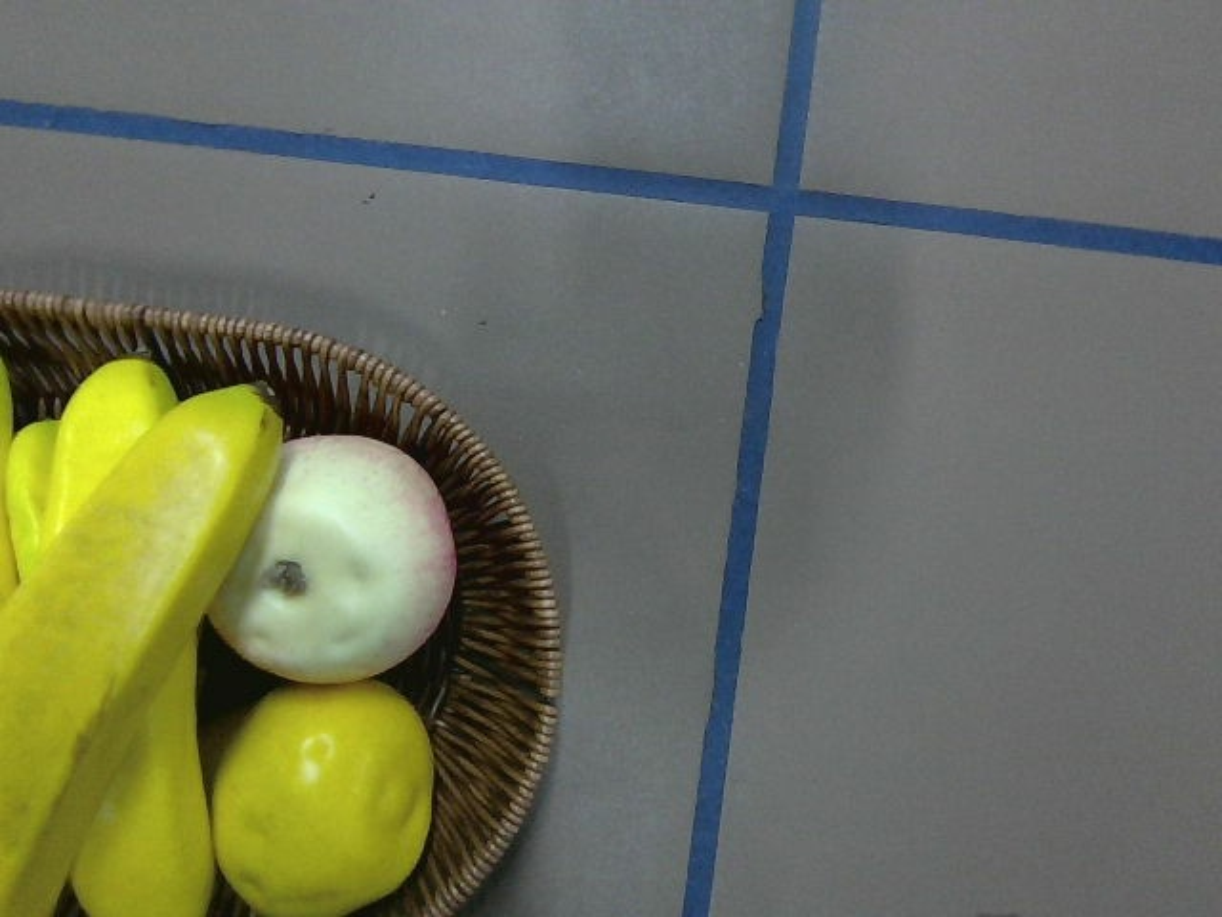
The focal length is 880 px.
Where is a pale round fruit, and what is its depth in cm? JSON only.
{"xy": [337, 587], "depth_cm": 26.3}
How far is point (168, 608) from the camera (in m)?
0.229
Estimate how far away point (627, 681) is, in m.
0.342
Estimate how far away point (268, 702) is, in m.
0.285
